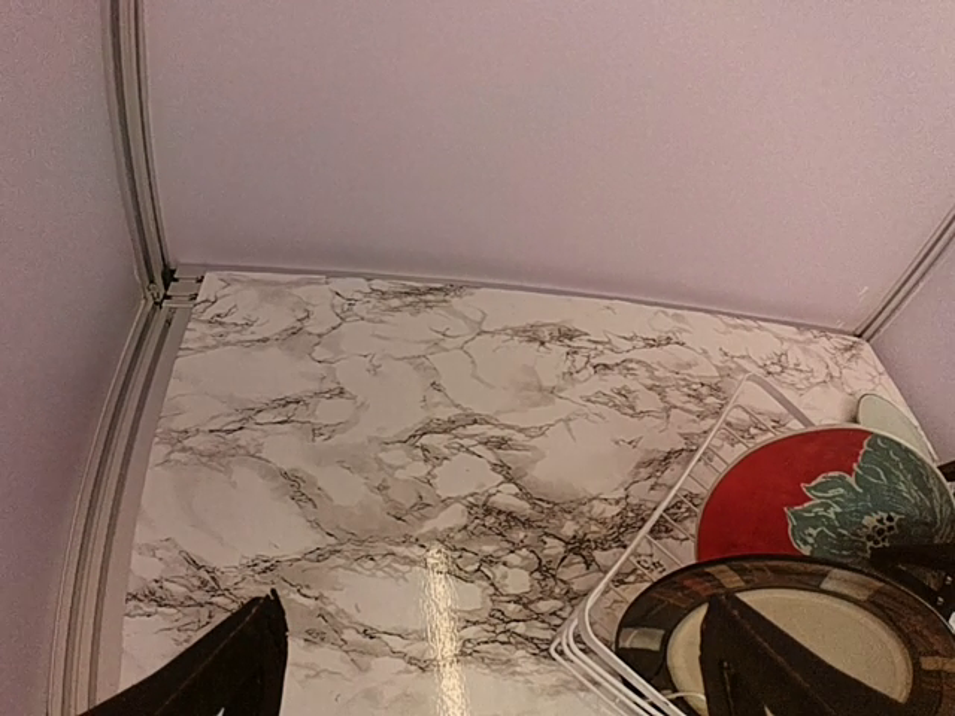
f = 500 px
(1) To aim at the plate seen at (x=860, y=622), where should the TCP go, across and up or down?
A. right: 187 millimetres and down: 106 millimetres
B. right: 187 millimetres and up: 106 millimetres
C. left: 187 millimetres and up: 106 millimetres
D. left: 187 millimetres and down: 106 millimetres
Solution: A. right: 187 millimetres and down: 106 millimetres
(2) Question for the scene: gripper goes 20 millimetres ahead in its facing direction — is the plate seen at (x=860, y=622) still beyond it?
A. Yes
B. No
Solution: A. Yes
